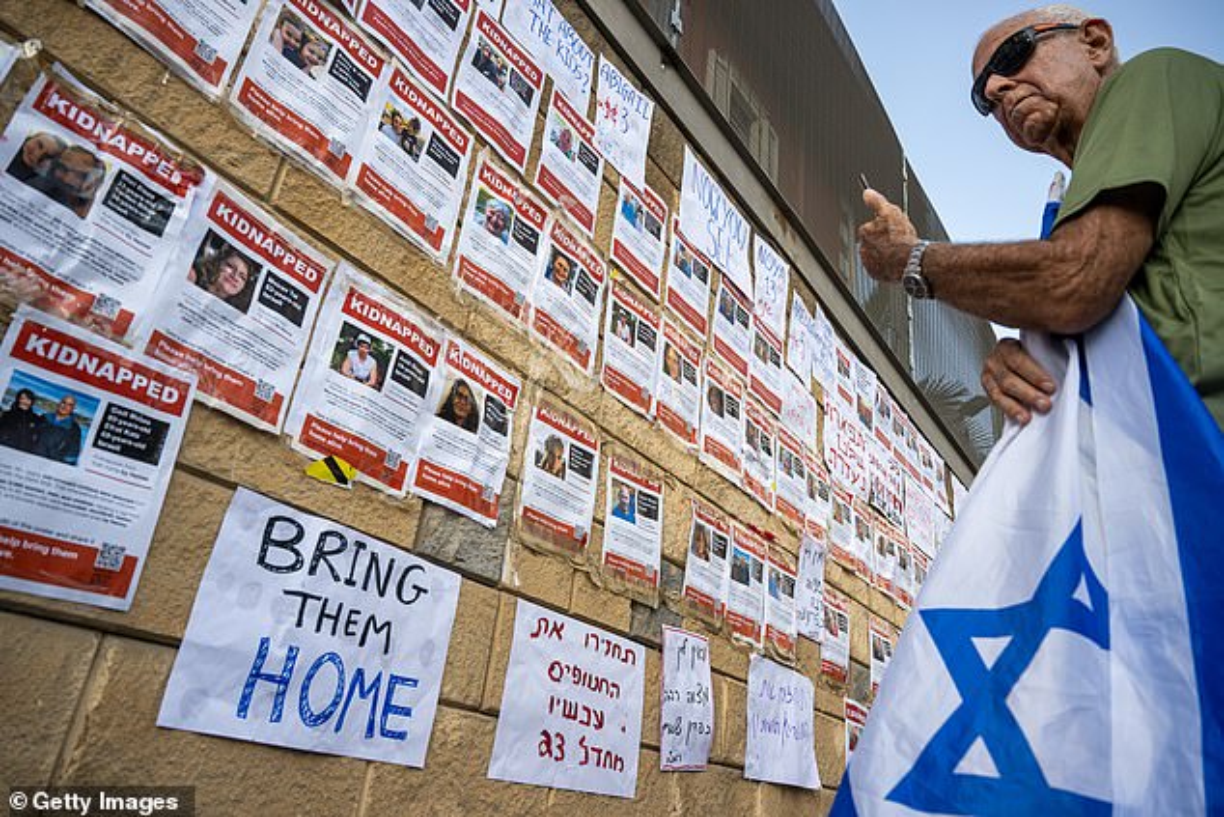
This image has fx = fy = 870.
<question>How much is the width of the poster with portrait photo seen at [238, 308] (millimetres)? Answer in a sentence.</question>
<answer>Measured across, the poster with portrait photo seen at [238, 308] comes to 209 millimeters.</answer>
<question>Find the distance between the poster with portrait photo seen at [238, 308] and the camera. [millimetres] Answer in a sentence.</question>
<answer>The poster with portrait photo seen at [238, 308] has a depth from the camera of 1102 millimeters.</answer>
